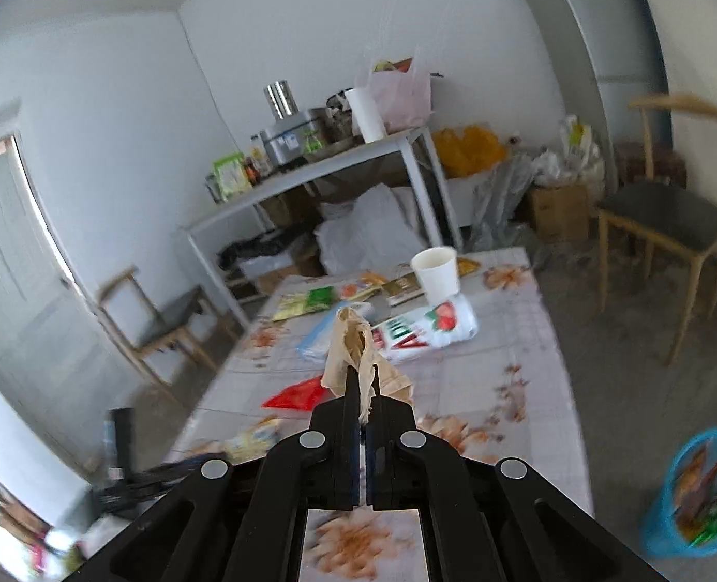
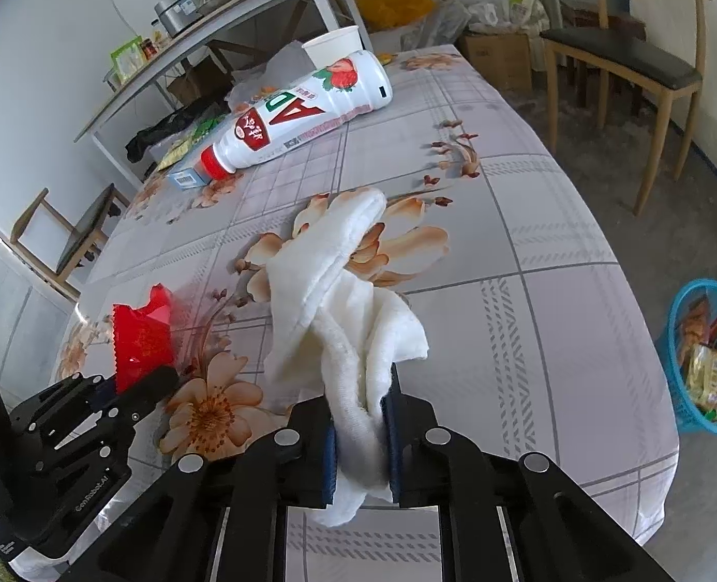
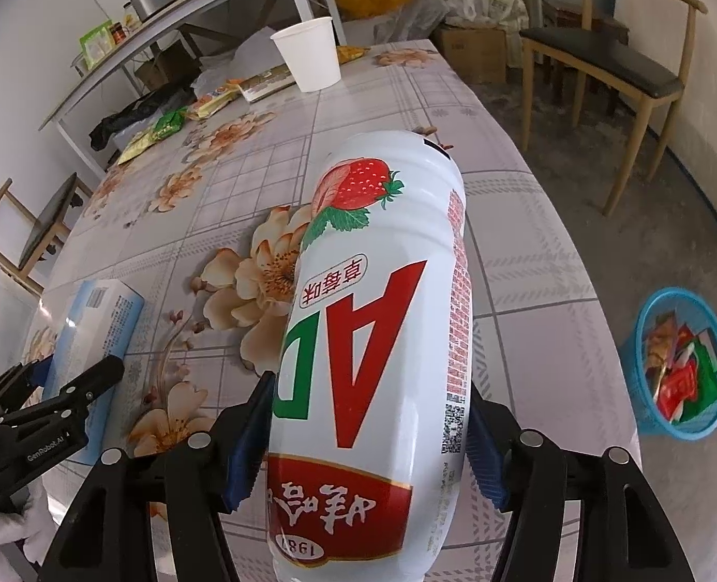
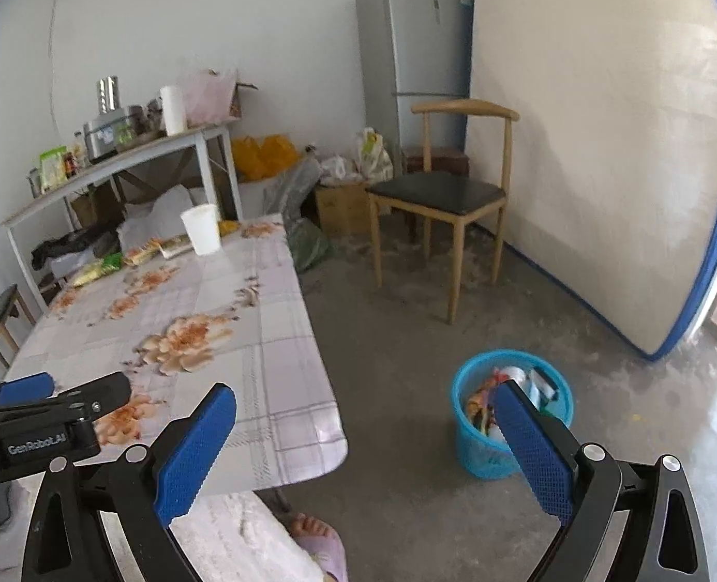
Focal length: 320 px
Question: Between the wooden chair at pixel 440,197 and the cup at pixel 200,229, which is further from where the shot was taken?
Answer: the wooden chair

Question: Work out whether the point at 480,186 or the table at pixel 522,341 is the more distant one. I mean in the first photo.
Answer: the point at 480,186

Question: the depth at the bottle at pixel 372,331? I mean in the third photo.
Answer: 8 centimeters

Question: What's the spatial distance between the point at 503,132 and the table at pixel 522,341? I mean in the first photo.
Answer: 191 centimeters

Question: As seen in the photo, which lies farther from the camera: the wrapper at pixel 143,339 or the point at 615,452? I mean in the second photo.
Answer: the wrapper at pixel 143,339

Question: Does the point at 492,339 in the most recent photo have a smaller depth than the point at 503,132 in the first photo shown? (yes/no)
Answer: yes

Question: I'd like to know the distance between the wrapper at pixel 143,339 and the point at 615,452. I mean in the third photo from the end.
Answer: 24 centimeters

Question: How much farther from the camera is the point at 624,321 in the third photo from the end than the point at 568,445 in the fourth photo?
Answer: 4 centimeters

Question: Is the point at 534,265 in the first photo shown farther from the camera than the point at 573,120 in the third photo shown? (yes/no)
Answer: yes

